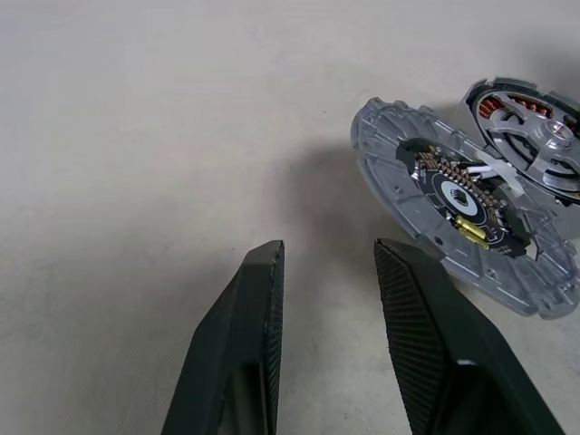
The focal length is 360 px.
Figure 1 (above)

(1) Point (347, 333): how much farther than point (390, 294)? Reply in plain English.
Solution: Measured from the camera, point (347, 333) sits behind point (390, 294) by 1.1 inches.
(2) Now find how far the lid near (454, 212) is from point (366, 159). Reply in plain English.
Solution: From point (366, 159) to the lid near (454, 212) it is 1.6 inches.
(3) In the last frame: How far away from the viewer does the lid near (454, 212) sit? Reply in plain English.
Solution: The camera sees the lid near (454, 212) at a depth of 5.0 inches.
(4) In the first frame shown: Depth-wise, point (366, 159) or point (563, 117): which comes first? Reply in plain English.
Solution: Between point (366, 159) and point (563, 117), the one that comes first in depth is point (366, 159).
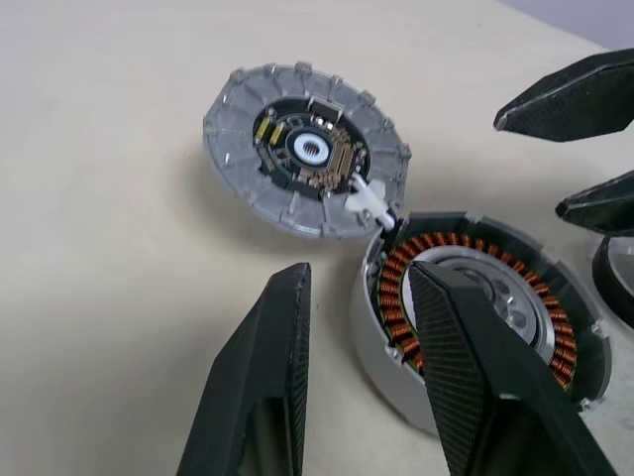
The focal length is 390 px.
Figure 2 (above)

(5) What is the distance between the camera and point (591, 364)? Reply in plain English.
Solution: Judging by eye, point (591, 364) is 5.5 inches from the camera.
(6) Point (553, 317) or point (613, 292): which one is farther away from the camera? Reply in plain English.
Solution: Between point (553, 317) and point (613, 292), the more distant from the lens is point (613, 292).
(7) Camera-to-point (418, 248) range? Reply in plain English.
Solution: In this image, the depth of point (418, 248) is roughly 6.4 inches.
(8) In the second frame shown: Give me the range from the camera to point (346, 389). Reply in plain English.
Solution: Relative to the camera, point (346, 389) sits at a depth of 5.5 inches.
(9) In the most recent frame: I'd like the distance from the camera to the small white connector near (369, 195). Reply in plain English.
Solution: Measured from the camera, the small white connector near (369, 195) is 6.4 inches away.
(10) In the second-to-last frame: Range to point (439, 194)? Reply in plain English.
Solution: Measured from the camera, point (439, 194) is 5.2 inches away.
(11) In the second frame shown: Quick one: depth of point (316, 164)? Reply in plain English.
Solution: The range from the camera to point (316, 164) is 6.6 inches.
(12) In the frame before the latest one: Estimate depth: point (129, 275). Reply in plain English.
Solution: The distance from the camera to point (129, 275) is 5.0 inches.
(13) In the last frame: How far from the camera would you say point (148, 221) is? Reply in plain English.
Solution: Looking through the camera, point (148, 221) is about 6.8 inches away.
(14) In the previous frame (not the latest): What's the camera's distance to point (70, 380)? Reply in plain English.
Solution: The camera is separated from point (70, 380) by 4.2 inches.
